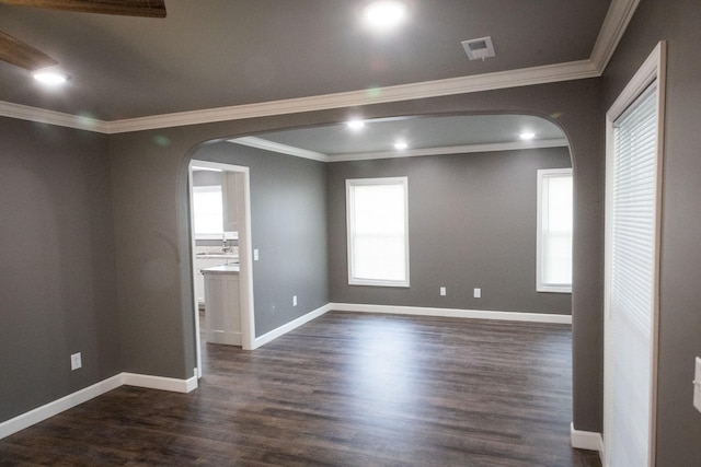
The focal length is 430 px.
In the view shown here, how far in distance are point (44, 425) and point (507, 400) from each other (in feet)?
12.0

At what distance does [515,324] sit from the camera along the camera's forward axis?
587 centimetres

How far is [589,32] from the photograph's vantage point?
213 cm

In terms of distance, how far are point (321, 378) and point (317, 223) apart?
3006mm

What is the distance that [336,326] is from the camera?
603 centimetres

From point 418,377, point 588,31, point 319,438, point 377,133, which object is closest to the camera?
point 588,31

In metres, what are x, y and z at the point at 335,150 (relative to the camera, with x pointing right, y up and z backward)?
(-0.22, 1.21, -6.23)

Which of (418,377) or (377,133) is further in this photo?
(377,133)

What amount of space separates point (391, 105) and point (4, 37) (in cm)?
216

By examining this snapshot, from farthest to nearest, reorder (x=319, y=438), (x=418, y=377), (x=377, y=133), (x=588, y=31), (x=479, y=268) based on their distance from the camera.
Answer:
(x=479, y=268) > (x=377, y=133) > (x=418, y=377) > (x=319, y=438) > (x=588, y=31)

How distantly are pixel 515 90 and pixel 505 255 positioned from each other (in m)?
3.71

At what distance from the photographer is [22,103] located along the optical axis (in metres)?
3.15

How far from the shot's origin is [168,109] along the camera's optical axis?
3512mm

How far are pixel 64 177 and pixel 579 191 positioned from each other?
391 centimetres

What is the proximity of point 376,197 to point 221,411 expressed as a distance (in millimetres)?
4142

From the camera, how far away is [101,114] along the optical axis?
3561 mm

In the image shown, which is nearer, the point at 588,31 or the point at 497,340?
the point at 588,31

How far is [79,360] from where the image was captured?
3.69 meters

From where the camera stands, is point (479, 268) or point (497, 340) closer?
point (497, 340)

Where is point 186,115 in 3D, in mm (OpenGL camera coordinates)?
(-1386, 1002, -3629)

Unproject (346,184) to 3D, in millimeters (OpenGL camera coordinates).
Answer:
(-61, 791, -6875)

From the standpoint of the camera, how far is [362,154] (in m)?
6.64

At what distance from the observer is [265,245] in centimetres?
537
